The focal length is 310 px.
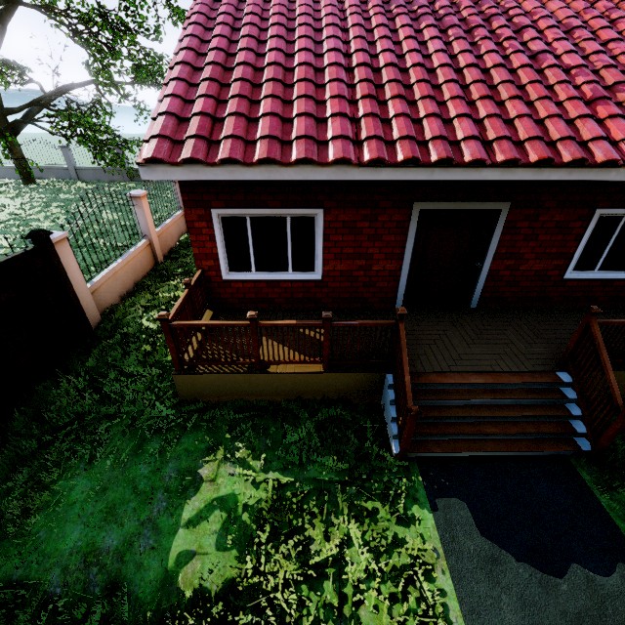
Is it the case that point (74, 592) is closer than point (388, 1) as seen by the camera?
Yes

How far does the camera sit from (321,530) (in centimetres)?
390

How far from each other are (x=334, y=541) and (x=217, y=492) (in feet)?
5.39

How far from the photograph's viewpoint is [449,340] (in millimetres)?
5836

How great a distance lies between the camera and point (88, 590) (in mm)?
3404

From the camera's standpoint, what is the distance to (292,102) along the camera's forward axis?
532 centimetres

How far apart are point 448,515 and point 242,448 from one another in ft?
9.72

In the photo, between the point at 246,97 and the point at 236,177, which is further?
the point at 246,97

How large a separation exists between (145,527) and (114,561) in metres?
0.40

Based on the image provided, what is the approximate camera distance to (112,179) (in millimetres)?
21844

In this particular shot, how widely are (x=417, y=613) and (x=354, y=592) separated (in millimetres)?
673

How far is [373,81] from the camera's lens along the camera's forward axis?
18.0 feet

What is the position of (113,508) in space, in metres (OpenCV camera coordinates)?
(-2.57, 2.53, 4.04)

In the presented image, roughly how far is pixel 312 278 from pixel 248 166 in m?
2.45

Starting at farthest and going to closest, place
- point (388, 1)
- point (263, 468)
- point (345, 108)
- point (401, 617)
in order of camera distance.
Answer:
point (388, 1) → point (345, 108) → point (263, 468) → point (401, 617)

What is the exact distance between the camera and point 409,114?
505cm

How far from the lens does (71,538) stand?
3.77m

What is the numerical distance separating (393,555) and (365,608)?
610mm

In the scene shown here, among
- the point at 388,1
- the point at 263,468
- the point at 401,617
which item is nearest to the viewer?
the point at 401,617

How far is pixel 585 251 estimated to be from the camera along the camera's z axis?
20.3ft

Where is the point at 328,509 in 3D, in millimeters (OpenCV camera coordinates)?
(211, 2580, 4098)

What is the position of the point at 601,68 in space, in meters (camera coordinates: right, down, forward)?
(5.36, -4.52, 5.80)
